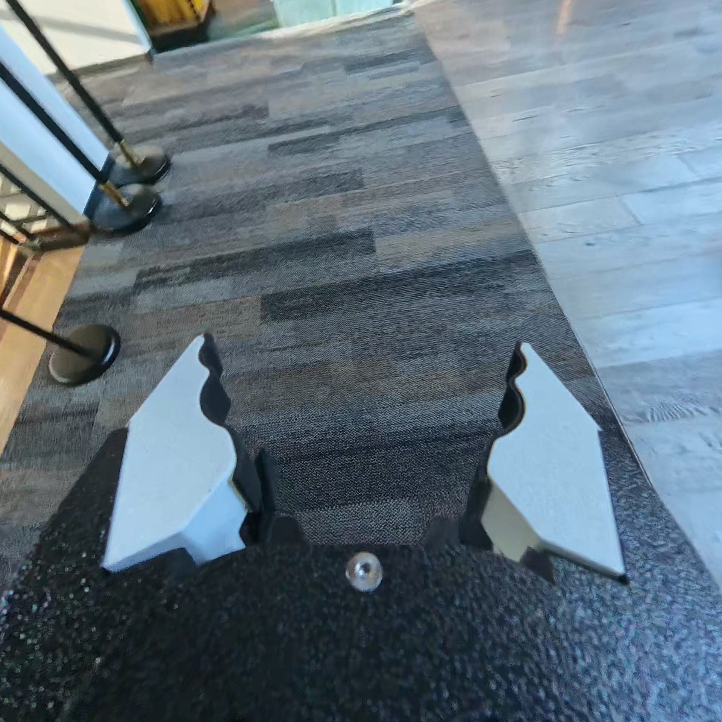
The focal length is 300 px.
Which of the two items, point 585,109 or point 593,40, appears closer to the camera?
point 585,109

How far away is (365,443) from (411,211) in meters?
0.962

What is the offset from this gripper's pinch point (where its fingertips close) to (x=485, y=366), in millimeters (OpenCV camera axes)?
(382, 32, 777)

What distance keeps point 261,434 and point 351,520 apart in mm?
360

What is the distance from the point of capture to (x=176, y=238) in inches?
53.69

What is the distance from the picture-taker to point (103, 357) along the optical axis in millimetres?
1082

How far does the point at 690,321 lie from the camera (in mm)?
910

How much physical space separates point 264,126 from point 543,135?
56.19 inches

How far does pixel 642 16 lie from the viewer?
1.728 meters

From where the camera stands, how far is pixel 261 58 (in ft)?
6.817

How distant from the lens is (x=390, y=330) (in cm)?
102.5

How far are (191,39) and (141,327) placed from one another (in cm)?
265.7

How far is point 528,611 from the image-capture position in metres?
0.045

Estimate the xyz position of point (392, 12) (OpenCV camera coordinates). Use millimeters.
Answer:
(223, -2473, 2152)

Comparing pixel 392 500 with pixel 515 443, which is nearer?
pixel 515 443

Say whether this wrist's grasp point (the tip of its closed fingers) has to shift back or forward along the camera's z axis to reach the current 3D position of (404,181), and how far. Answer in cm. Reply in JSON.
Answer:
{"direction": "forward", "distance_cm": 119.9}

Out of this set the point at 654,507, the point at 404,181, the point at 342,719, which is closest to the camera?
the point at 342,719

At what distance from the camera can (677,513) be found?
28.06 inches

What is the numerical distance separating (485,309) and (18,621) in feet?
3.607

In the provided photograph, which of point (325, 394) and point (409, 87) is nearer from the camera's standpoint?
point (325, 394)

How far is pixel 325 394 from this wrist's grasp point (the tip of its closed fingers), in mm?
816

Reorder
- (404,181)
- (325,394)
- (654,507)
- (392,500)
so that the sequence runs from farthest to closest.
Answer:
(404,181), (325,394), (392,500), (654,507)

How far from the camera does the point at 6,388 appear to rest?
1104mm

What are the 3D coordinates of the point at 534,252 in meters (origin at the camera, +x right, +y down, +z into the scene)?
(0.627, -0.390, 1.092)

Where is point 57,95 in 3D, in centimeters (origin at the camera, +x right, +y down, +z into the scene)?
(-137.5, -120.1, 137.1)

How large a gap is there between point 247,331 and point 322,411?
425 mm

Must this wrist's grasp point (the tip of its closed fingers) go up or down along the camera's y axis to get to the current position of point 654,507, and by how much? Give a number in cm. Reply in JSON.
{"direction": "down", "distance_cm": 4.6}
